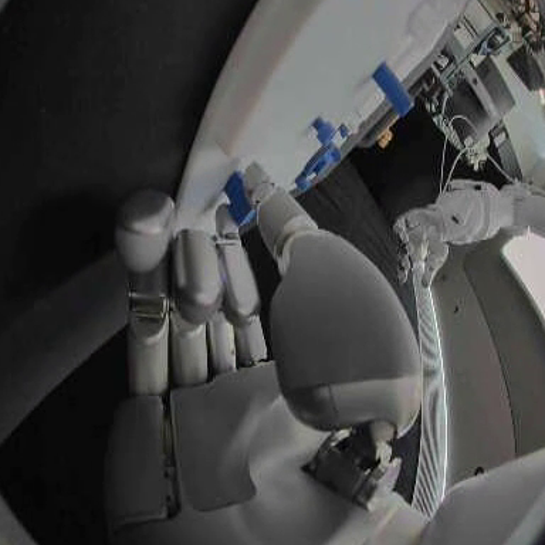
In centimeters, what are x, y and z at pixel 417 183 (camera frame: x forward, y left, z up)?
(217.3, -212.5, 98.5)

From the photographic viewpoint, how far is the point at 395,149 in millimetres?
2178

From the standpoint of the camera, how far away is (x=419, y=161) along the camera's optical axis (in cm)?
205.6

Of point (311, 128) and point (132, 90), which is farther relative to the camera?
point (311, 128)

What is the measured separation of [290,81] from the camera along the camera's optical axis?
0.061m

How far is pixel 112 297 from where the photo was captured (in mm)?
123

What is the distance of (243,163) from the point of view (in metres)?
0.120

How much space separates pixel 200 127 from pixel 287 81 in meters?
0.042

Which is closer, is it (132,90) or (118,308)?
(132,90)

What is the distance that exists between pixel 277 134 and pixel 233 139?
0.032 metres

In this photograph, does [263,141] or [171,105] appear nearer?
[171,105]

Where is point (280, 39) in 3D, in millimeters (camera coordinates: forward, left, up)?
(44, -3, 62)

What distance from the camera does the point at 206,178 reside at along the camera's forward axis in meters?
0.102

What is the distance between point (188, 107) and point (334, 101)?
0.100m

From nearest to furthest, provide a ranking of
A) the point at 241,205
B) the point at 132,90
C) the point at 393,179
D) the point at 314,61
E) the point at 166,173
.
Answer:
the point at 132,90
the point at 314,61
the point at 166,173
the point at 241,205
the point at 393,179

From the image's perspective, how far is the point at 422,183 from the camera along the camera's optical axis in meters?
2.140

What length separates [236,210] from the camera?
121mm

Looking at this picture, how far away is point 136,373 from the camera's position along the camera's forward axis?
0.241ft

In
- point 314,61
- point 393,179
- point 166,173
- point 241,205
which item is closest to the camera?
point 314,61

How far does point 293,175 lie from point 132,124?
234 mm

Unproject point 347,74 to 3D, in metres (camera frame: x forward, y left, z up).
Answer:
(0.085, -0.046, 0.094)

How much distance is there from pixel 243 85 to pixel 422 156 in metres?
3.152
